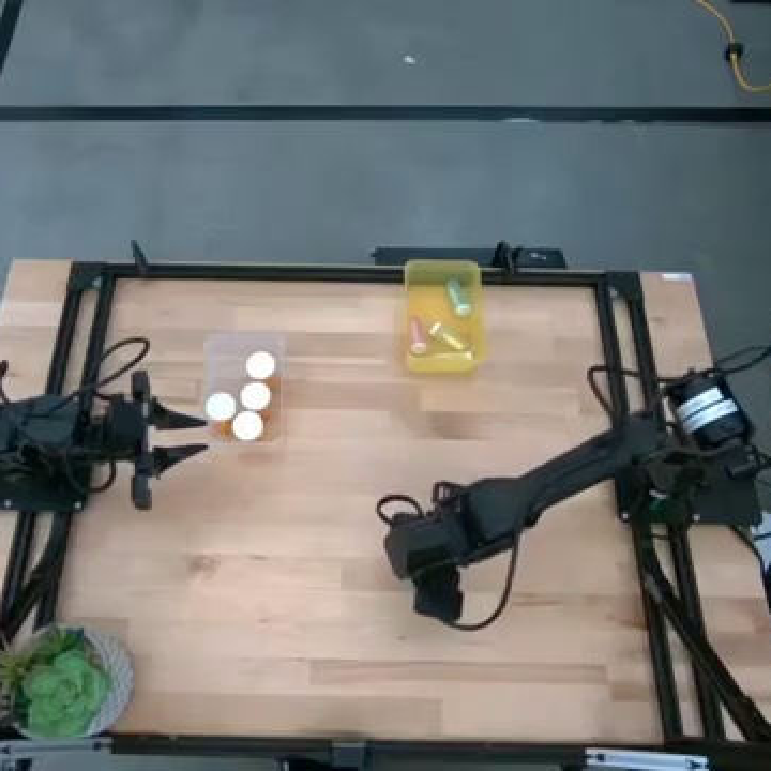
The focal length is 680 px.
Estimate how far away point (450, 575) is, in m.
0.916
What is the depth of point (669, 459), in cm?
68.3
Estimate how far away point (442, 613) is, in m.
0.881
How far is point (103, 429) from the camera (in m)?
0.868
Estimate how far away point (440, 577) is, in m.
0.906
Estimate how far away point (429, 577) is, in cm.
92.2
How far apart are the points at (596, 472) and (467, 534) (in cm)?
18.9
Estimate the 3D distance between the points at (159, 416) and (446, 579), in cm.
43.7
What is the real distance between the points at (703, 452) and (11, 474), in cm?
84.5
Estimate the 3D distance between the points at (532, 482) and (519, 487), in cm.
1.6
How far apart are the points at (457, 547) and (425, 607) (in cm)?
13.9
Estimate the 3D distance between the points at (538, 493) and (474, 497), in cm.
7.4
